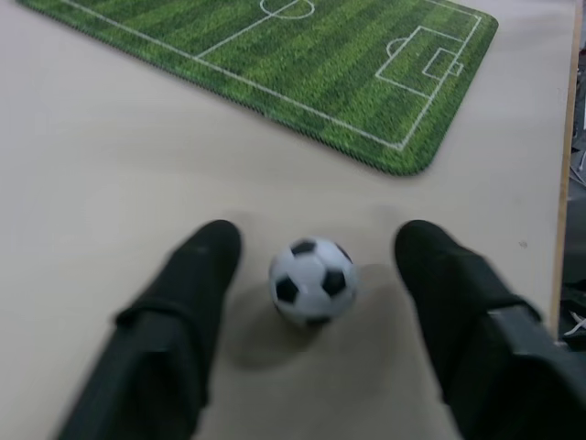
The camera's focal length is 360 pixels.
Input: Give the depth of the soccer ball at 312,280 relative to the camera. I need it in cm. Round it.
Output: ~9 centimetres
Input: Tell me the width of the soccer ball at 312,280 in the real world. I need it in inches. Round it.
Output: ~1 inch
